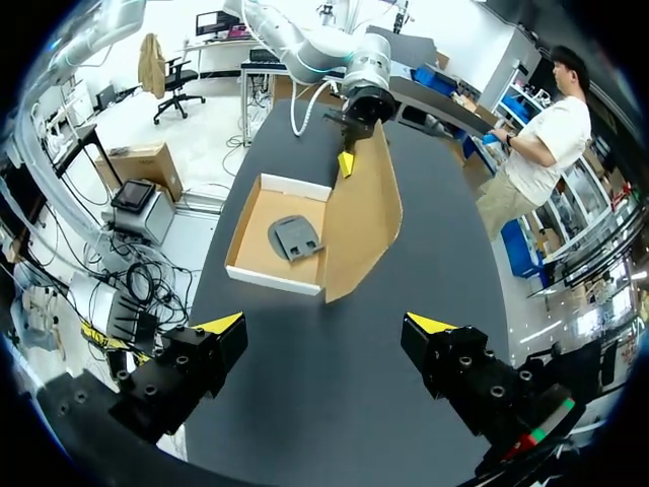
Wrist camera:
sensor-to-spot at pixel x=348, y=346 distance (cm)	30.3
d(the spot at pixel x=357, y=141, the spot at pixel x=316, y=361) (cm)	36.4
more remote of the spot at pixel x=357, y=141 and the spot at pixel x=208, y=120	spot at pixel x=208, y=120
